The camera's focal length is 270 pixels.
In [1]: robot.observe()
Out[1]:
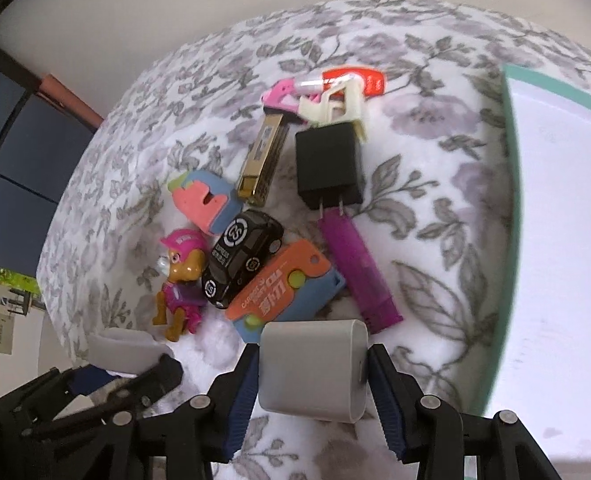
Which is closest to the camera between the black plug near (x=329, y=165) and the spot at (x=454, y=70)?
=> The black plug near (x=329, y=165)
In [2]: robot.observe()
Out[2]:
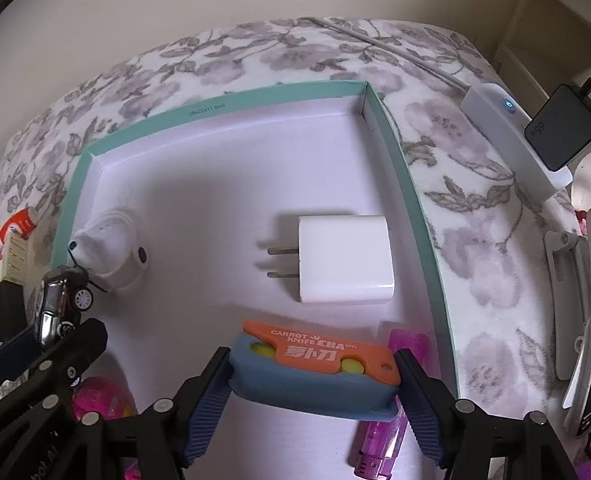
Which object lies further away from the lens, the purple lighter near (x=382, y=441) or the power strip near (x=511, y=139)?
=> The power strip
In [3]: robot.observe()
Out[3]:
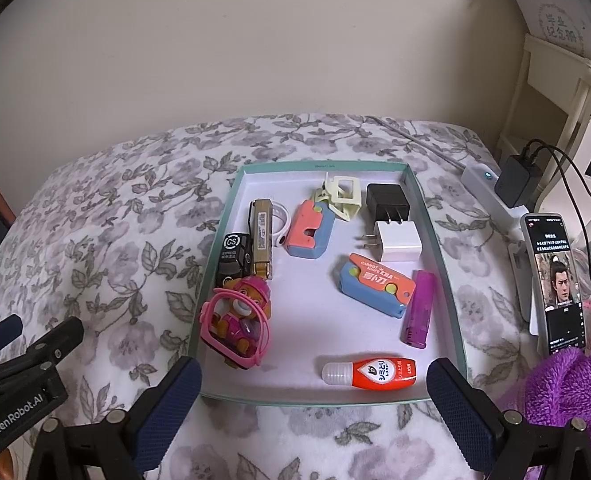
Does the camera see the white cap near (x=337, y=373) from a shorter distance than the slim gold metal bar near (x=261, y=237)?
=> Yes
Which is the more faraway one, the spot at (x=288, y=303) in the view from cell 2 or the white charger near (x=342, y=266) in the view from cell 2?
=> The spot at (x=288, y=303) in the view from cell 2
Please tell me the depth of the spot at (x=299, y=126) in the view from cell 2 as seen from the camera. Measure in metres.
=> 0.188 meters
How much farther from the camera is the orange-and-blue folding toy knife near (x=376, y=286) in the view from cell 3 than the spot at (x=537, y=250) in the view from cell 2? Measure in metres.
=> 0.093 meters
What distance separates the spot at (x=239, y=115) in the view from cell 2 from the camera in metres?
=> 0.186 meters
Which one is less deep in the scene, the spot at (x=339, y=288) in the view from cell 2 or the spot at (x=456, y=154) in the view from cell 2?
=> The spot at (x=339, y=288) in the view from cell 2
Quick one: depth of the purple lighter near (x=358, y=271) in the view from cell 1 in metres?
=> 0.151 meters
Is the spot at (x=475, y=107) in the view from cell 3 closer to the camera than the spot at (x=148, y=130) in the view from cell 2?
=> No
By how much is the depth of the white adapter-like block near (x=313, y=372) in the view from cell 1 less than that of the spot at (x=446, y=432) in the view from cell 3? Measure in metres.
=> 0.066 meters
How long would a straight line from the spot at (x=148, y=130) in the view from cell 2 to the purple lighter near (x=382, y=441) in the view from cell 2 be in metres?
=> 0.255 meters
